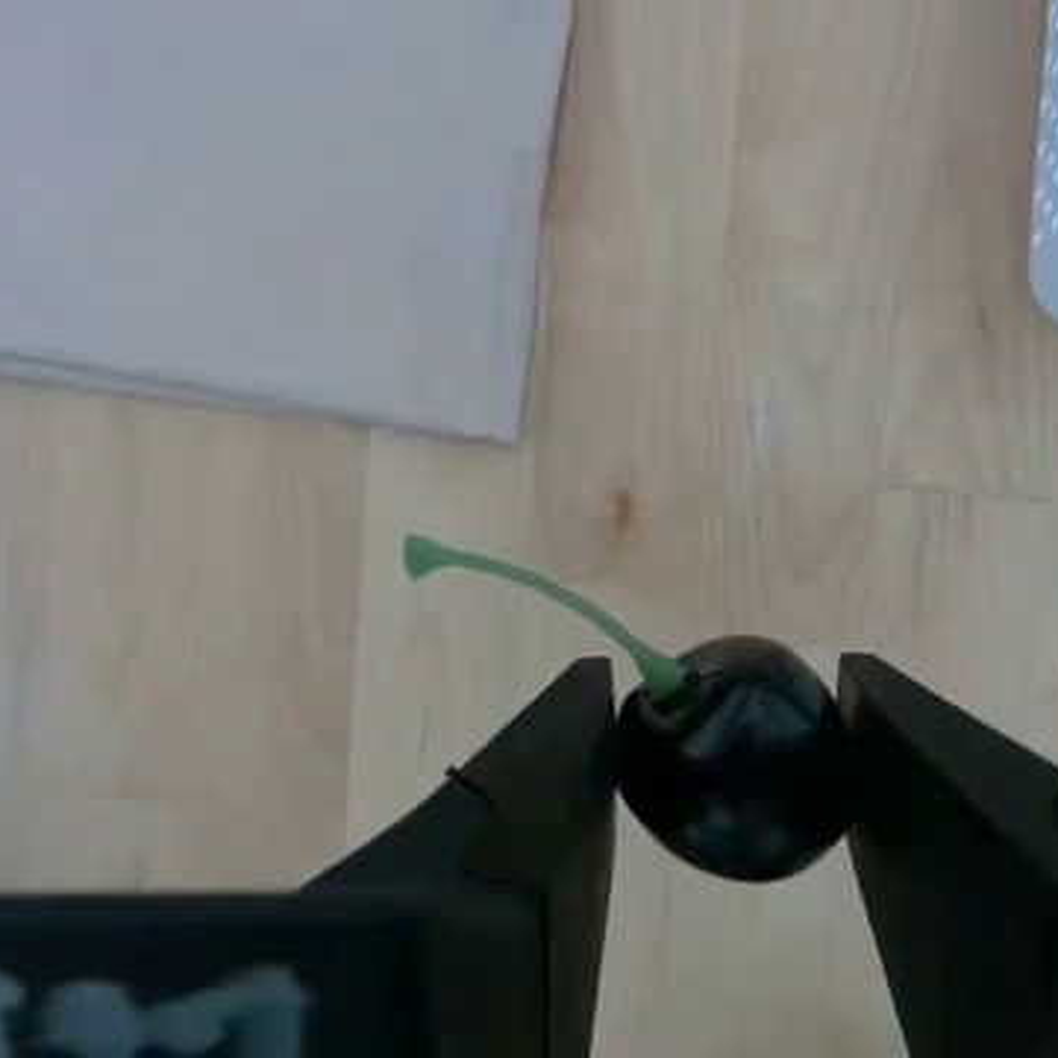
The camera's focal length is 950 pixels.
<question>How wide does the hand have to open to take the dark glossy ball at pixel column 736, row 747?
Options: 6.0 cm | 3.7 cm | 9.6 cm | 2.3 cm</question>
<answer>2.3 cm</answer>
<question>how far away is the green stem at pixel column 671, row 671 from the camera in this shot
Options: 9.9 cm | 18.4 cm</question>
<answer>9.9 cm</answer>
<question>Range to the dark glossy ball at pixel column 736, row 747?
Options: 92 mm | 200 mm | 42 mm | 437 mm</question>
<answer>92 mm</answer>
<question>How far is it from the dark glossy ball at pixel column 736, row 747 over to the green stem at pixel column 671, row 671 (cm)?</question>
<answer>1.1 cm</answer>
